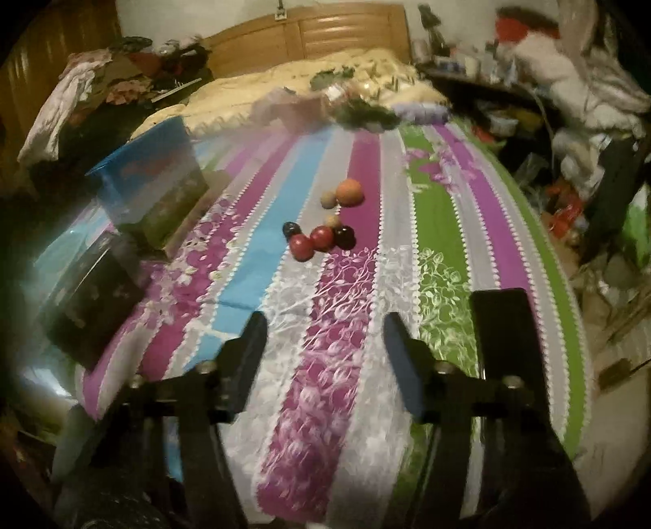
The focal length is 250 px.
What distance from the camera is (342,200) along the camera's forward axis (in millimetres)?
370

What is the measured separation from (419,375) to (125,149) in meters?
0.392

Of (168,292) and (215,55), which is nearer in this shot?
(168,292)

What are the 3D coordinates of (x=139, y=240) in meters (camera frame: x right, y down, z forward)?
(-0.283, -0.028, 0.313)

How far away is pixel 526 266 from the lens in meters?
0.235

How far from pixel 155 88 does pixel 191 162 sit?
156.0 cm

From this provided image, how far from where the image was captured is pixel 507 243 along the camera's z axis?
264 millimetres

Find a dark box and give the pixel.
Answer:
(93, 300)

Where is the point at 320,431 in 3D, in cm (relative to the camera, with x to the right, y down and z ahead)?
(-0.1, 14.4, 17.2)

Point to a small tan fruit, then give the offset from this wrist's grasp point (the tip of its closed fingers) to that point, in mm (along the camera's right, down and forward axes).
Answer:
(328,200), offset (9, -124, 245)

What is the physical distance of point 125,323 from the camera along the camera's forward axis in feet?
0.893

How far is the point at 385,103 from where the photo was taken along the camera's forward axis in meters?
0.616

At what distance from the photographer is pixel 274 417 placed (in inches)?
7.22

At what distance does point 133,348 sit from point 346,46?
181.4 centimetres

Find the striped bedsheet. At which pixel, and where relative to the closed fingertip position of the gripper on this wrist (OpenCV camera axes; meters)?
(366,285), offset (0.048, -0.007, 0.140)

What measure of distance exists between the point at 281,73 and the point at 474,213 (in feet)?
4.172

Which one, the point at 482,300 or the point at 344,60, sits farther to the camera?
the point at 344,60

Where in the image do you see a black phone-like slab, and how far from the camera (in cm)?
[506,329], 19.4 cm

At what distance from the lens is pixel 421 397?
0.213 ft

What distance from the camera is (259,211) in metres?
0.398

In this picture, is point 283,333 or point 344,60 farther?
point 344,60
